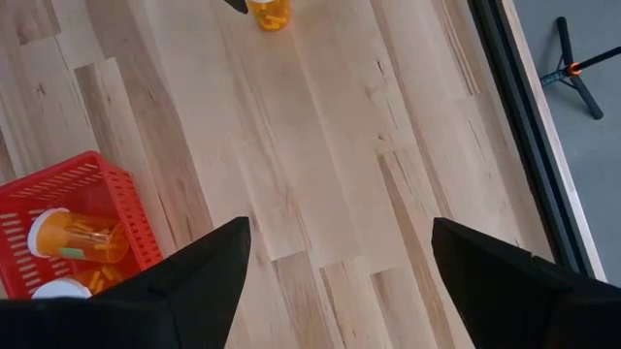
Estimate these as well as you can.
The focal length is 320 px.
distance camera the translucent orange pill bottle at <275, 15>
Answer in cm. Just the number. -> 31
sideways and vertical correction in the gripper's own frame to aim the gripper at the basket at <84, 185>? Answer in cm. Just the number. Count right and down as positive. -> [-24, 6]
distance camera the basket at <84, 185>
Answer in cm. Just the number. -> 31
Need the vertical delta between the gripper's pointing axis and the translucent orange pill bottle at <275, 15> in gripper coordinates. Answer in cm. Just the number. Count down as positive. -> -9
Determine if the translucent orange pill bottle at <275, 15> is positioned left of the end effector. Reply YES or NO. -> YES.
